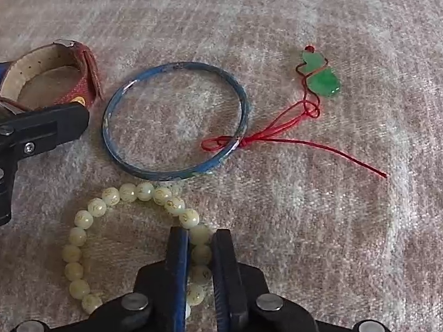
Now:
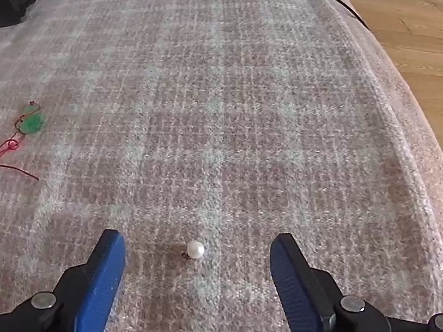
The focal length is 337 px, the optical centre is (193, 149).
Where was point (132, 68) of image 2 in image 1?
[421, 37]
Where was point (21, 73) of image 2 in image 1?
[255, 0]
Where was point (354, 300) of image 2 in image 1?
on the gripper
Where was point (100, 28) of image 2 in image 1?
out of view
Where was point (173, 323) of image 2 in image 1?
out of view
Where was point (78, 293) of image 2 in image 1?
on the gripper
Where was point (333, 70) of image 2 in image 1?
out of view
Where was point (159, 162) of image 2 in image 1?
out of view
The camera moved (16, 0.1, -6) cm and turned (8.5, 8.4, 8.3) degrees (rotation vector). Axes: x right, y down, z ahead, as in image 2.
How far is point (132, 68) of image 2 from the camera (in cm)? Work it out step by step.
Match in image 1: (421, 37)
Lens distortion: too large to triangulate
Depth by eye ≈ 26.4 cm
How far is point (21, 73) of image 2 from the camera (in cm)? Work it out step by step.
Match in image 1: (255, 0)
Lens distortion: too large to triangulate
Depth by eye ≈ 28.2 cm
